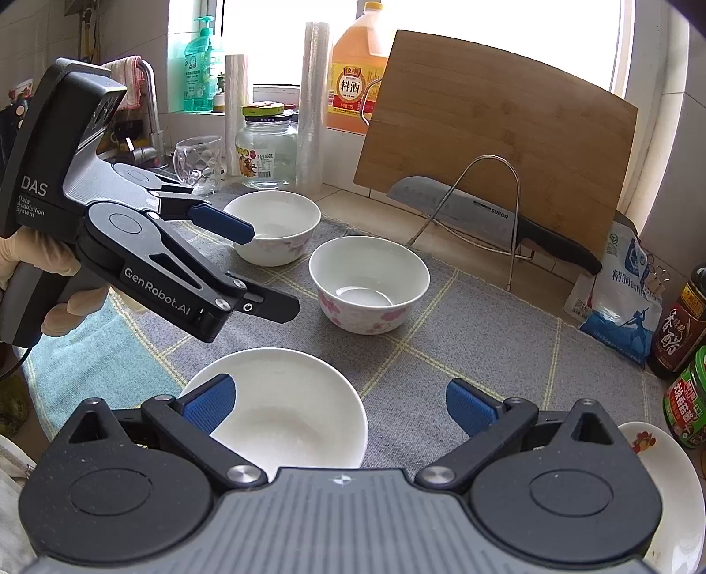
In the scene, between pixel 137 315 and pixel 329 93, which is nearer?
pixel 137 315

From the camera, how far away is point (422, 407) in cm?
24.6

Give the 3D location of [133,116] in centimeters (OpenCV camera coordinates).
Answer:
(-66.7, -59.7, 77.4)

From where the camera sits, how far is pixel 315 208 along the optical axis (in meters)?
0.371

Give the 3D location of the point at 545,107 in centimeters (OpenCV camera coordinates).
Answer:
(25.7, -24.6, 30.0)

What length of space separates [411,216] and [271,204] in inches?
9.11

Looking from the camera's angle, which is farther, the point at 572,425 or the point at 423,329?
the point at 423,329

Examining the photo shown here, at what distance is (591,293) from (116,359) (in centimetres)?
54.7

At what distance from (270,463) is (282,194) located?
1.027 feet

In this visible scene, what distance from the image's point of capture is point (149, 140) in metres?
0.610

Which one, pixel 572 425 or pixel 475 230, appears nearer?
pixel 572 425

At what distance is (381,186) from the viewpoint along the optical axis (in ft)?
1.417

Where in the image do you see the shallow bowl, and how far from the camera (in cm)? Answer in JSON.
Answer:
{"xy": [287, 406], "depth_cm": 22.3}

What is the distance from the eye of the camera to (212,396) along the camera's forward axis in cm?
10.5

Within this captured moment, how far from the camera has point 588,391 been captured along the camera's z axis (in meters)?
0.258

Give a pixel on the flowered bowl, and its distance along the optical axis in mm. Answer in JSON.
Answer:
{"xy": [369, 283], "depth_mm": 341}

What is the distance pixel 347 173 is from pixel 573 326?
17.11 inches

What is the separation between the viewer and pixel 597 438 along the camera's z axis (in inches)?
2.37

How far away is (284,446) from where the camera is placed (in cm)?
20.8
